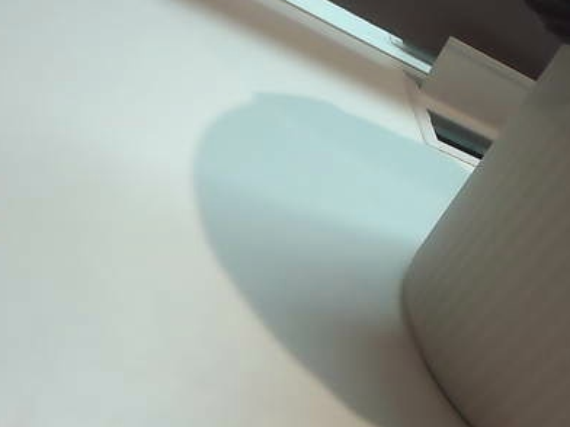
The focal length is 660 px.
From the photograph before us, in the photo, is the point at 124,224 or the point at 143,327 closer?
the point at 143,327

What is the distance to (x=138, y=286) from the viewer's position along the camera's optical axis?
28.0 cm

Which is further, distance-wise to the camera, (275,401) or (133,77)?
(133,77)

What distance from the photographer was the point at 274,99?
465 millimetres

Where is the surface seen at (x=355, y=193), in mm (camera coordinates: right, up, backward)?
(45, 13, -420)

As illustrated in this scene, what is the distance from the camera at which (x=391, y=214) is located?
1.387ft

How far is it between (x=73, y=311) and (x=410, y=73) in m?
0.460

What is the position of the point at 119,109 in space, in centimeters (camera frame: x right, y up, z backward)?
(-8.9, 5.6, -36.9)

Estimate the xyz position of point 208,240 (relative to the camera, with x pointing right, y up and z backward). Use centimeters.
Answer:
(-3.7, -1.3, -32.2)

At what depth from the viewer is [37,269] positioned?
26.4 centimetres

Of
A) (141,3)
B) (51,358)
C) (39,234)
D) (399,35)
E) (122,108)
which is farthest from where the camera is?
(399,35)

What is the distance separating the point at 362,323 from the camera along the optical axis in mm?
328

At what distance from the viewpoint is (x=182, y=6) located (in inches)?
19.92

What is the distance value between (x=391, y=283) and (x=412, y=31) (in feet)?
1.113

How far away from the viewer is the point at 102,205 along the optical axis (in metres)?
0.307

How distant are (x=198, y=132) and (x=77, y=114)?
6.8cm

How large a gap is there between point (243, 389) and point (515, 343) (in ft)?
0.380

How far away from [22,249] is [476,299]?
0.193 m

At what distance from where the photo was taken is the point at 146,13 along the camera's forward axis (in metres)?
0.468

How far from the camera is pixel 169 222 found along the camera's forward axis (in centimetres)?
31.9

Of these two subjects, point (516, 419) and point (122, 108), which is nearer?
point (516, 419)

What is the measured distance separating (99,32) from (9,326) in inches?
9.29

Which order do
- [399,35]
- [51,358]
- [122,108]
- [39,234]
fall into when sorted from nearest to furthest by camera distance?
[51,358] < [39,234] < [122,108] < [399,35]
